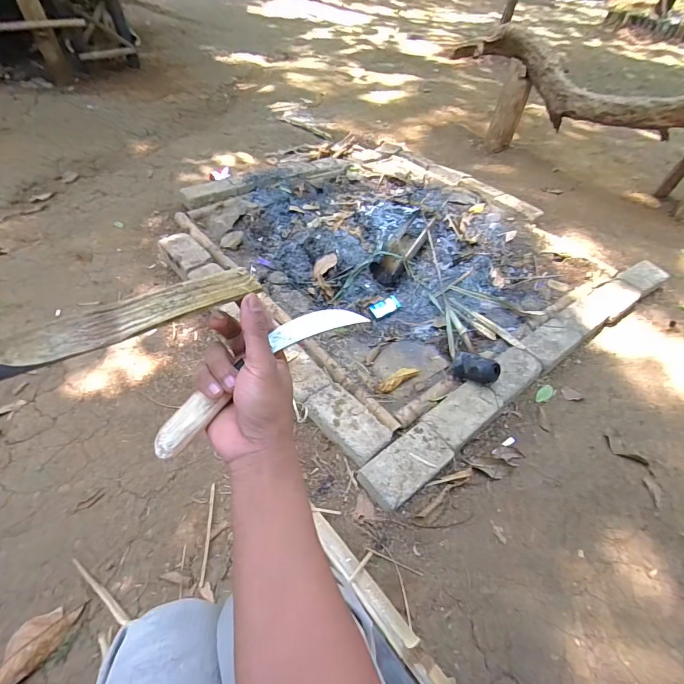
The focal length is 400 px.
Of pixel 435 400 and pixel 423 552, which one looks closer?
pixel 423 552

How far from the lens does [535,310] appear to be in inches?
53.15

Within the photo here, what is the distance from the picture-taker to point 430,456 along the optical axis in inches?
35.31

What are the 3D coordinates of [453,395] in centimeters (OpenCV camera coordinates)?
(29.0, 14.0, 103.3)

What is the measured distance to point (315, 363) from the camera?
3.474 feet

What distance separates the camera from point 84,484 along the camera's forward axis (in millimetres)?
877

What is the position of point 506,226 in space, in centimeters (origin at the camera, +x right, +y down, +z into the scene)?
(72.6, -50.6, 173.8)

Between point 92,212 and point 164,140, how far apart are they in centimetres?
92.3

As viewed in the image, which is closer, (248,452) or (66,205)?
(248,452)

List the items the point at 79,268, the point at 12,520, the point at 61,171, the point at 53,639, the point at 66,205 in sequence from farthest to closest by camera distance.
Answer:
the point at 61,171, the point at 66,205, the point at 79,268, the point at 12,520, the point at 53,639

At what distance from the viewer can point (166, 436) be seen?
321 millimetres

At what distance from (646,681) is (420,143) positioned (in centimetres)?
273.6

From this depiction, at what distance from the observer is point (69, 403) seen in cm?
102.6

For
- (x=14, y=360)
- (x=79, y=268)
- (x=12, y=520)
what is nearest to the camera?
(x=14, y=360)

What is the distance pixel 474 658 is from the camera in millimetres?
691

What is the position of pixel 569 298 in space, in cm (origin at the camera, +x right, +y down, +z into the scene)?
(81.8, -15.8, 142.0)

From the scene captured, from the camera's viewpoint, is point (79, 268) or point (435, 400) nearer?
point (435, 400)

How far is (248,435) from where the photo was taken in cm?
31.5

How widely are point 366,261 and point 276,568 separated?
49.32 inches

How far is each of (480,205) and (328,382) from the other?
133.4 cm

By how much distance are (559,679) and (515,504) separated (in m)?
0.303

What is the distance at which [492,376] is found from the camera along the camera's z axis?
1.018 metres

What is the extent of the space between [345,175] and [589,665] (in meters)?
1.914
